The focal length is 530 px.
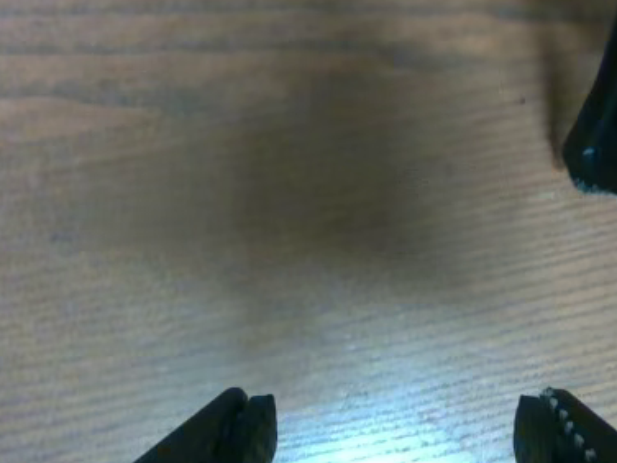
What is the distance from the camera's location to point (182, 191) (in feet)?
0.625

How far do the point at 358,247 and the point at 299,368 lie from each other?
46 mm

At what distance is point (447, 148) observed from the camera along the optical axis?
187 mm

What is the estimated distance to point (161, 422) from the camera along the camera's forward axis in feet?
0.602

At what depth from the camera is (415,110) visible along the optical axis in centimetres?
18.9

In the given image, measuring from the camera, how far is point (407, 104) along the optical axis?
0.190 m

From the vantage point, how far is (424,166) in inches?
7.37

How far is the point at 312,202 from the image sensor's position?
188 millimetres

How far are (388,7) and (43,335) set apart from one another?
16.3cm

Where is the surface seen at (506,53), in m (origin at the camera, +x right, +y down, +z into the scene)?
(0.074, -0.067, 0.190)

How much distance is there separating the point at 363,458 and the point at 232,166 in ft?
0.357

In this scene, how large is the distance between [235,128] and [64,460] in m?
0.121

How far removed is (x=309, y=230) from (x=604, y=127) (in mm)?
100

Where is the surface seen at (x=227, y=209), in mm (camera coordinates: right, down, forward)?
(-27, -8, 189)

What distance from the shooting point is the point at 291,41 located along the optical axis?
0.194 metres

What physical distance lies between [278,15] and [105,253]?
101mm

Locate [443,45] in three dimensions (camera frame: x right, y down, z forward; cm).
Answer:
(5.0, -6.9, 19.1)

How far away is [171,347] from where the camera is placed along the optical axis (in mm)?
186
